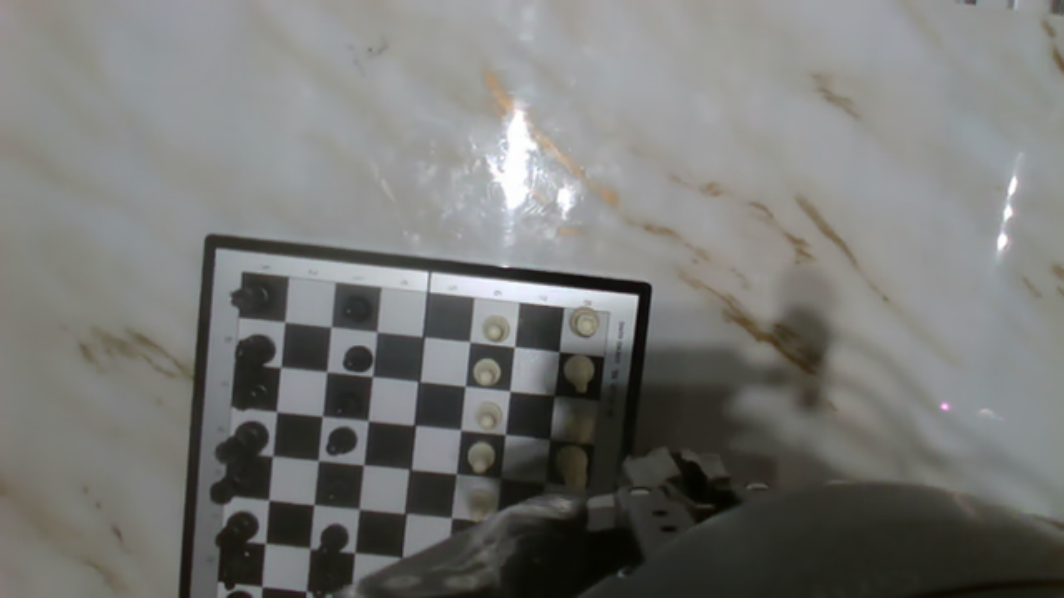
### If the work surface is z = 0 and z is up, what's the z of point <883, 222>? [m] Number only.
0.000

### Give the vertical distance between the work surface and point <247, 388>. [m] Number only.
0.015

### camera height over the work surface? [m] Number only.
0.385

